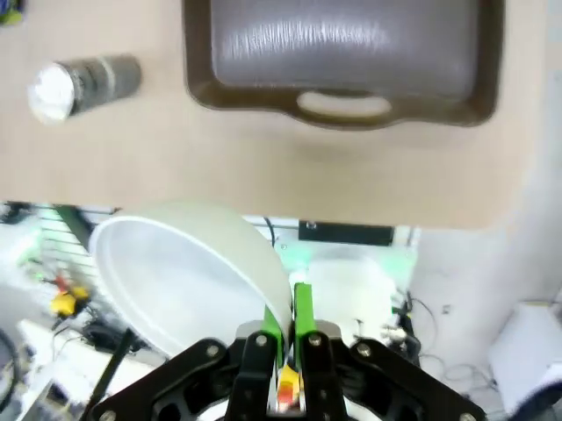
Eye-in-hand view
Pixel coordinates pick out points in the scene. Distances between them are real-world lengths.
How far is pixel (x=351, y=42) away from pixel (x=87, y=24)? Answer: 287 millimetres or so.
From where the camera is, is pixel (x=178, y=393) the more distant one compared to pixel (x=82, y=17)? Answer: no
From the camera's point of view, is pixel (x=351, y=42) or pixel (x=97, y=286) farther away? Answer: My answer is pixel (x=97, y=286).
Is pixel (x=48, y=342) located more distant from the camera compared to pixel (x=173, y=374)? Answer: yes
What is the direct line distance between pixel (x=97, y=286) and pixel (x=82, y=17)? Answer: That's roughly 627 millimetres.
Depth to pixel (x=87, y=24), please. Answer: The camera is 260 millimetres from pixel (x=87, y=24).
